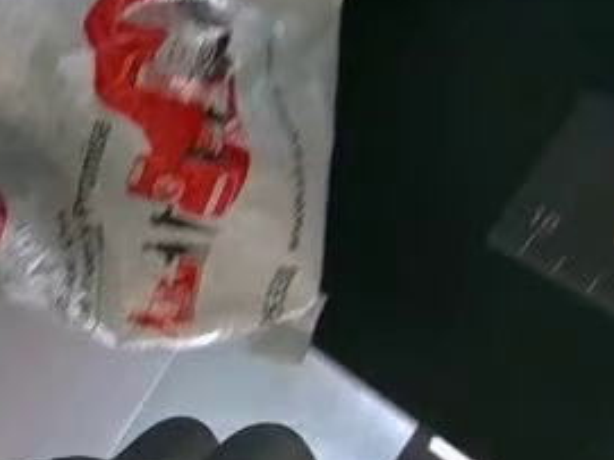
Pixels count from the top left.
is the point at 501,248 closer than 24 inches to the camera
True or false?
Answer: true
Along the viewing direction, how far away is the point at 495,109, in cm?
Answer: 28.9 centimetres.
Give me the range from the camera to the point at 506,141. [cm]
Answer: Somewhere near 28.6 centimetres.
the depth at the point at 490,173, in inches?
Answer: About 11.3 inches.
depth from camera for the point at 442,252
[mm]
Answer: Estimated at 286 millimetres.
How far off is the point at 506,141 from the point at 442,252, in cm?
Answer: Somewhere around 3.4 centimetres.
